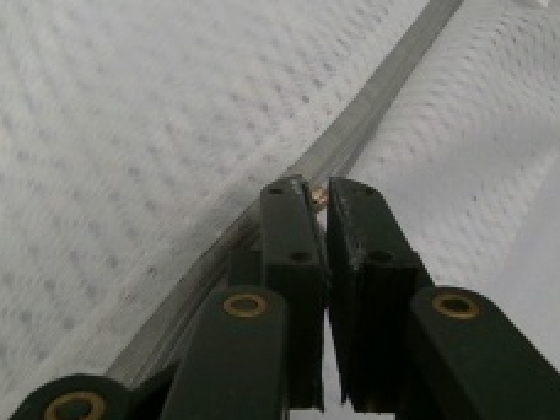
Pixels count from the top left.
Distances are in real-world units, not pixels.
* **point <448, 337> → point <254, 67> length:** 110 millimetres
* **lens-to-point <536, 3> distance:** 219 millimetres
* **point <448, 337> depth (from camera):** 65 millimetres
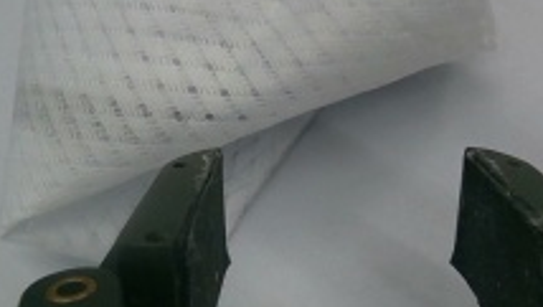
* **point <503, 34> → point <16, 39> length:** 176 millimetres
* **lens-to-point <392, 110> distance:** 163 millimetres
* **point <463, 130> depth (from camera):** 154 millimetres
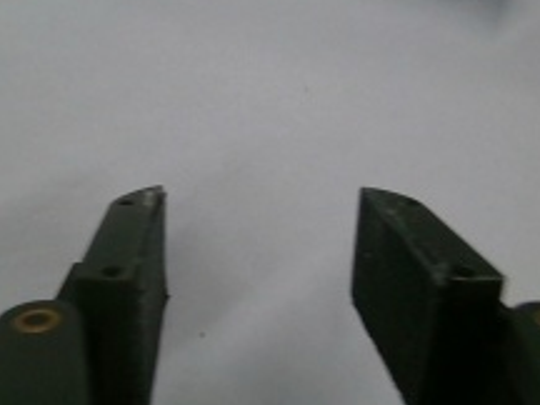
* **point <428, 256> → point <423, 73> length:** 113 millimetres
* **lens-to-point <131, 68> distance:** 142 millimetres
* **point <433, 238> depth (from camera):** 84 millimetres
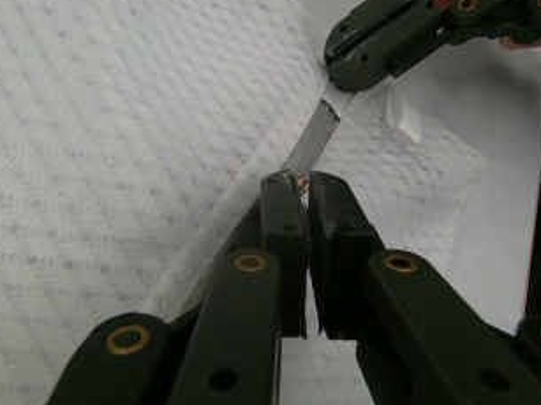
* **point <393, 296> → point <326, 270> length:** 18 millimetres
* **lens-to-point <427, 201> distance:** 159 millimetres
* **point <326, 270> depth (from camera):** 78 millimetres
